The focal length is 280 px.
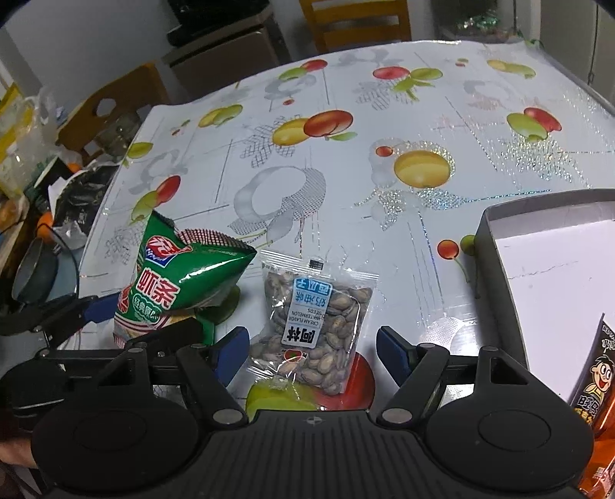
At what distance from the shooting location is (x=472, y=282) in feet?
0.594

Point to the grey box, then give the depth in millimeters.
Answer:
(495,276), 155 millimeters

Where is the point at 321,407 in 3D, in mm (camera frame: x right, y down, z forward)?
(5, 92, 168)

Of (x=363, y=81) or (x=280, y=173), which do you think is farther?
(x=363, y=81)

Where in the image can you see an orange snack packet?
[599,466]

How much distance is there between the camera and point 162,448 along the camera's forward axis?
0.128 ft

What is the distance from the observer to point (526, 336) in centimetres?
14.7

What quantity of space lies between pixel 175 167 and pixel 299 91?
8.65 inches

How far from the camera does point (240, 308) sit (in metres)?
0.223

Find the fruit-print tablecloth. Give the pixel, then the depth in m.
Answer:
[346, 184], 0.257 m

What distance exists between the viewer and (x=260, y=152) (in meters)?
0.323

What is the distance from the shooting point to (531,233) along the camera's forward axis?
0.580 ft

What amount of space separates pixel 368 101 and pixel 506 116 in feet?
0.584

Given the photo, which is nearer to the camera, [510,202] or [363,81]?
[510,202]

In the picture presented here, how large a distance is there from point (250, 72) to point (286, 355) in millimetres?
1040

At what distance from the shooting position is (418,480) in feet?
0.114

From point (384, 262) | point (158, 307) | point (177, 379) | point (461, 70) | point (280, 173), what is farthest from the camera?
point (461, 70)

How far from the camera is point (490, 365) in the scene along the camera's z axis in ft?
0.235

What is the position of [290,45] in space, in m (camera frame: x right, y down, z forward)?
(-0.112, -1.023, 1.052)

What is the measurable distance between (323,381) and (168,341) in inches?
3.81
